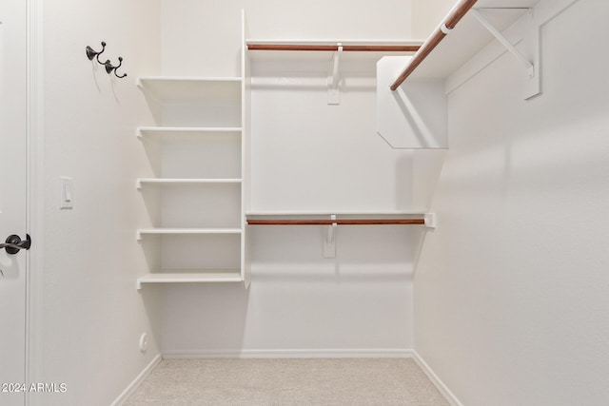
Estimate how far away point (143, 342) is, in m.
2.156
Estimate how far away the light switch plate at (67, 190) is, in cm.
143.3
